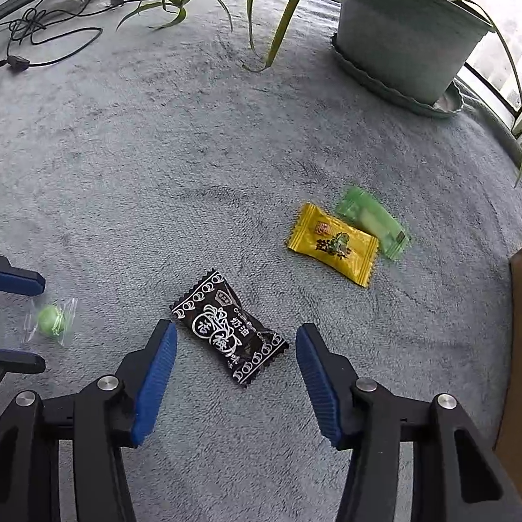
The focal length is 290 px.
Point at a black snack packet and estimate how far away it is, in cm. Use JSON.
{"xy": [230, 329], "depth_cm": 12.2}
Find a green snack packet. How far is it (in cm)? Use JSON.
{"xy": [372, 219], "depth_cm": 15.0}
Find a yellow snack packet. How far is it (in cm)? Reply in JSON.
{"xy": [332, 242], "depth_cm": 13.9}
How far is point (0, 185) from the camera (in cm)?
16.6
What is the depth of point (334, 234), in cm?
14.0
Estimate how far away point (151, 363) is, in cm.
8.9
